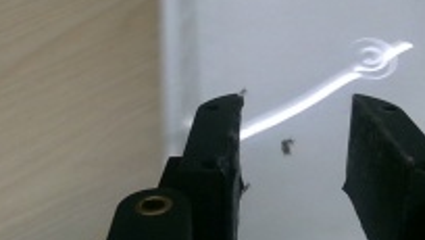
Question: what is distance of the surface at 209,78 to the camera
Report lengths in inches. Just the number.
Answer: 9.6

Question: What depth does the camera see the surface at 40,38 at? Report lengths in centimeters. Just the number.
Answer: 25.8

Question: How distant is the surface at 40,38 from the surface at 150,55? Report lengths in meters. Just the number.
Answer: 0.062

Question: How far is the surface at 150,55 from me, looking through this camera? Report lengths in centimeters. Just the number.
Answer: 25.1

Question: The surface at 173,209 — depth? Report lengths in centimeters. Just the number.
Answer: 7.0

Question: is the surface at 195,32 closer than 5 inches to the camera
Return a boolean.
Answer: False

